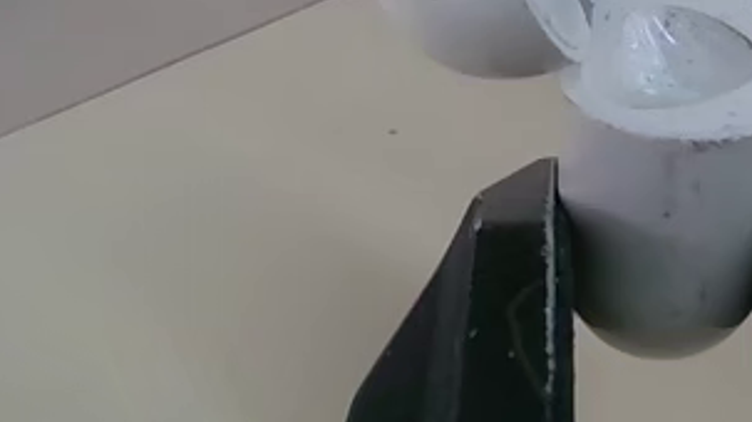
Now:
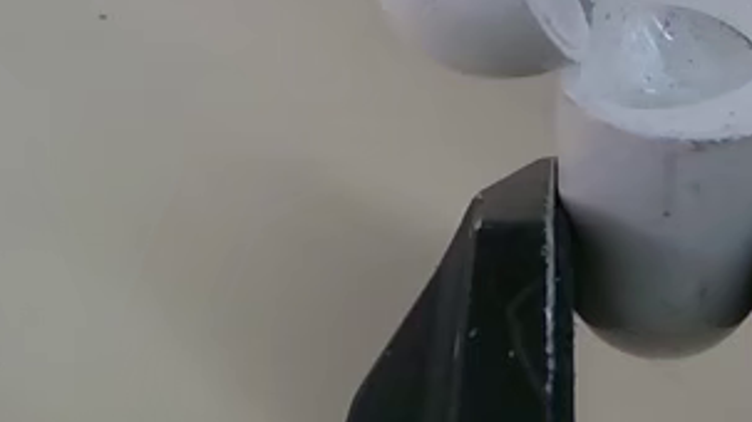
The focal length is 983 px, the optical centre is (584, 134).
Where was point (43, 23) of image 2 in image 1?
[330, 143]
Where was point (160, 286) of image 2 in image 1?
hidden
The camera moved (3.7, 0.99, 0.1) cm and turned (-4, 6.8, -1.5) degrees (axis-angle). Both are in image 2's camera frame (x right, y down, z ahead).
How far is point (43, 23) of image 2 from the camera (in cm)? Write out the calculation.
Same point in image 1: (330, 143)
Lens distortion: small
Corrected for the turn = (330, 143) rotated by (4, -6.8, 1.5) degrees = (201, 65)
Disparity in x = 201 − 43 = 158 px
Pixels from centre = 201 − 584 = -383 px
Depth = (focal length × move right − pixels from centre × move ahead) / disparity = (983 × 3.7 − (-383) × 0.1) / 158 = (3637.1 − (-38.3)) / 158 = 3675.4 / 158 = 23.3 cm
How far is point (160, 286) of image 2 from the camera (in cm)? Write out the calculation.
Same point in image 1: hidden, so can't triangulate
Depth by eye ≈ 16.4 cm
